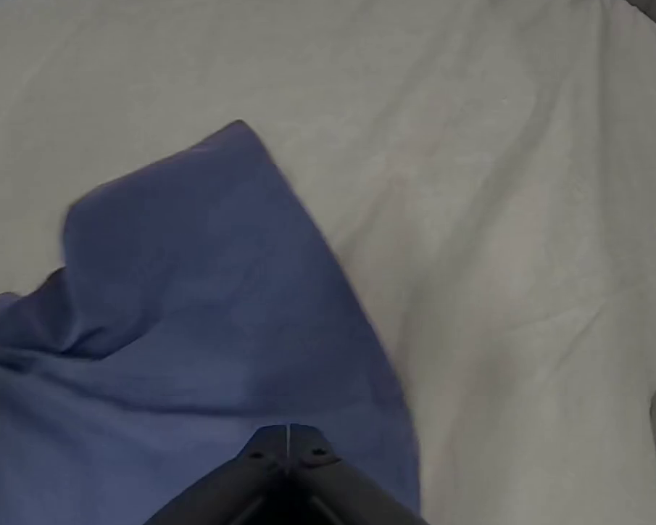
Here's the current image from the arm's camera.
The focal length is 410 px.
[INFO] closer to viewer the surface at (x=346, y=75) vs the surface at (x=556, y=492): the surface at (x=556, y=492)
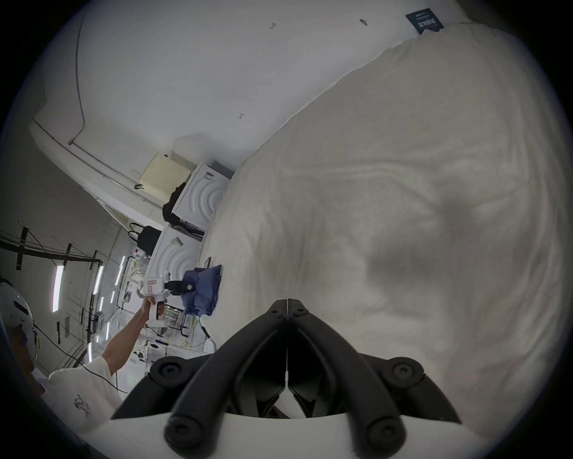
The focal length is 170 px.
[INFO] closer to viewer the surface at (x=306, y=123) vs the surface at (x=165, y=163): the surface at (x=306, y=123)
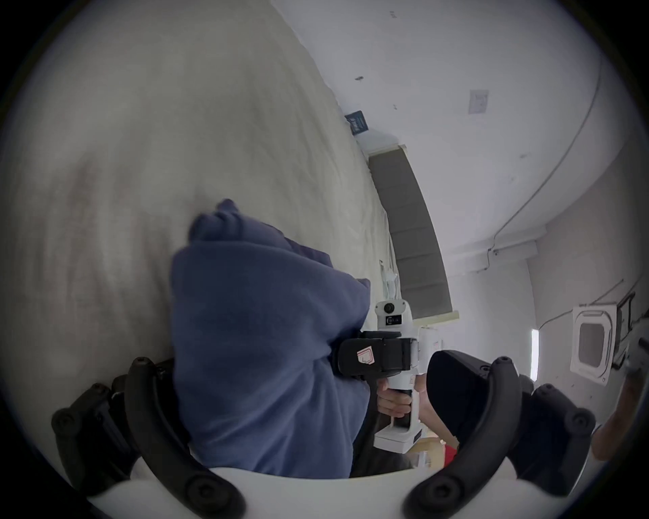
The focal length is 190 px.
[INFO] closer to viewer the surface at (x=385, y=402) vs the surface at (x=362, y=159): the surface at (x=385, y=402)
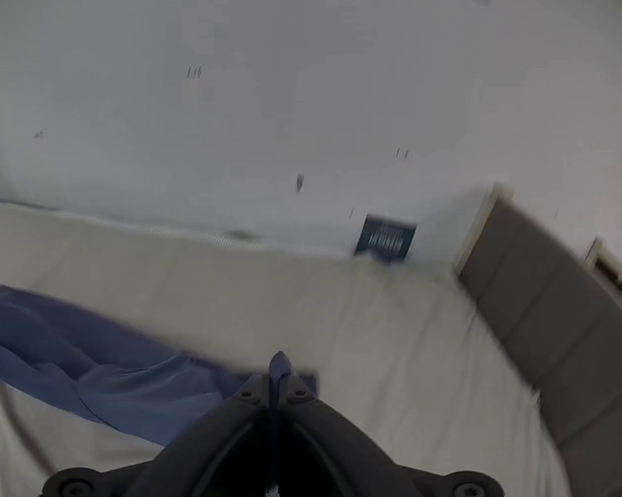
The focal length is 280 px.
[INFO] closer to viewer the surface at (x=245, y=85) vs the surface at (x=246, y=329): the surface at (x=246, y=329)
